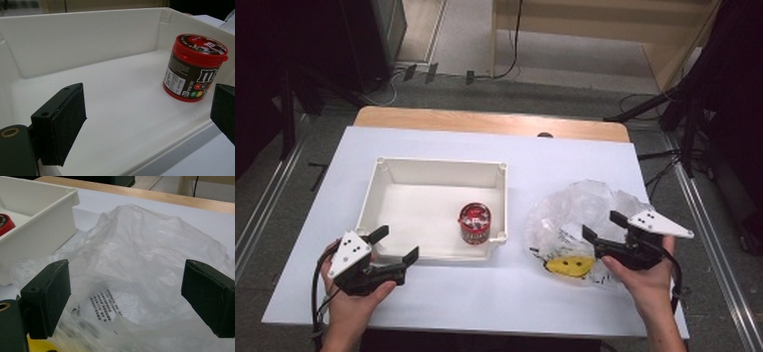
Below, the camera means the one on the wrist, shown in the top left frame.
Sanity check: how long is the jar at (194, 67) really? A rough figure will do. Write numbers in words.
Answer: nine centimetres
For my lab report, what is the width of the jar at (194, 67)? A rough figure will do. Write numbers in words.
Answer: six centimetres
